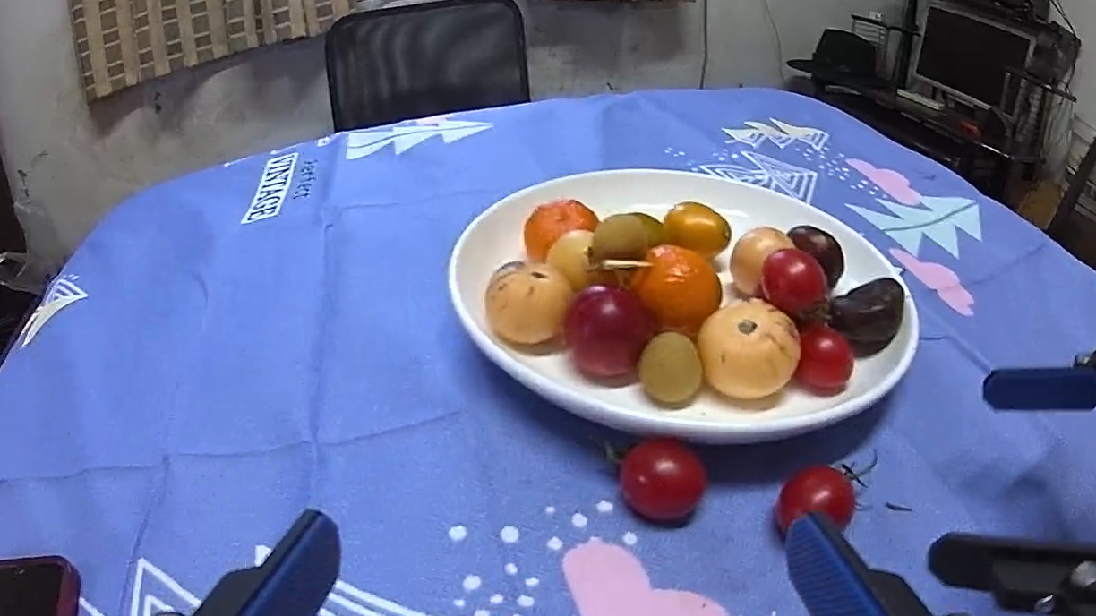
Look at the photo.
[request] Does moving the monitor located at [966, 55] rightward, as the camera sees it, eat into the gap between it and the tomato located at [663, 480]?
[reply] No
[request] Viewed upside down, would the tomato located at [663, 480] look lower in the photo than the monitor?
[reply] No
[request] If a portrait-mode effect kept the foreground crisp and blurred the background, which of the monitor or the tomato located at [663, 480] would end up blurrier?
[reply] The monitor
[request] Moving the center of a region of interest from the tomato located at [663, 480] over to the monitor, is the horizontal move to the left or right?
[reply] Right
